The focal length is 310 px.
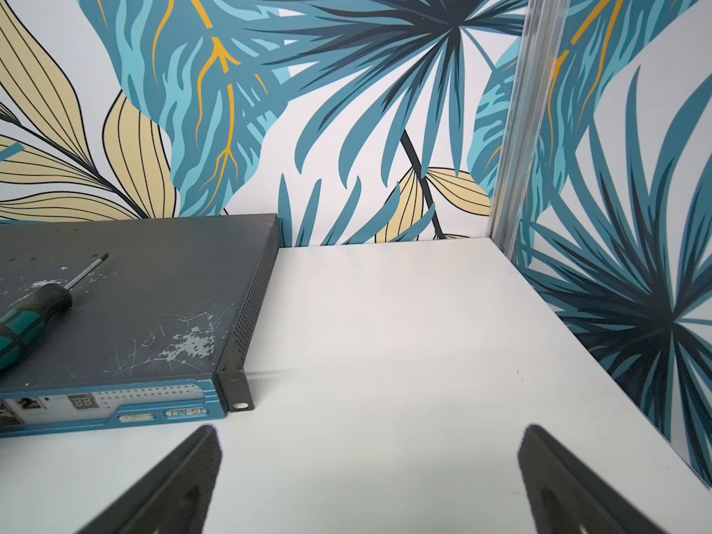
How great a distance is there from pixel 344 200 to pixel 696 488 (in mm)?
444

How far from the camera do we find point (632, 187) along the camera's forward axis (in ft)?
0.933

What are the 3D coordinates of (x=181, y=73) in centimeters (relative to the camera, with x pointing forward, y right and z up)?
(40.3, -22.1, 22.9)

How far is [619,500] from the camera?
63 millimetres

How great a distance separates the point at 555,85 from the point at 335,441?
0.456m

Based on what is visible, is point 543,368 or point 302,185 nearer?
point 543,368

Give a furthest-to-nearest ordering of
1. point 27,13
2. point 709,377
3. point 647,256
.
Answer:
point 27,13 → point 647,256 → point 709,377

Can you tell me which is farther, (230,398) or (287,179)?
(287,179)

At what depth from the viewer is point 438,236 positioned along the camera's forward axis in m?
0.530

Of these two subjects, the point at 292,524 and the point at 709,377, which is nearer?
the point at 292,524

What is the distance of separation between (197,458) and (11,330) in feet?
0.862

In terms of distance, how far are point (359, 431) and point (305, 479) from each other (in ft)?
0.157

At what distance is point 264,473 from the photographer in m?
0.217

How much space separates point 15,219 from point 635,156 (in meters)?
0.782

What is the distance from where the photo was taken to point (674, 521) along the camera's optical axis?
183 millimetres

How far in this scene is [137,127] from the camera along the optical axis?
1.406 feet

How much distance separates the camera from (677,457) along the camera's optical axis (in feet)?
0.693

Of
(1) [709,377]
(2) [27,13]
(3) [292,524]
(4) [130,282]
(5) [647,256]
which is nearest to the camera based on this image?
(3) [292,524]

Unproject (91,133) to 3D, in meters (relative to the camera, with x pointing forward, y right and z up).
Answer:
(0.429, -0.353, 0.166)

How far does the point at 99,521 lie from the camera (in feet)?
0.212

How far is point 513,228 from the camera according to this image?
1.616ft

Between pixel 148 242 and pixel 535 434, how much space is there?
0.452m

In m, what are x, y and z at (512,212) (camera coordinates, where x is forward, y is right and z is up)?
(0.481, 0.249, 0.080)
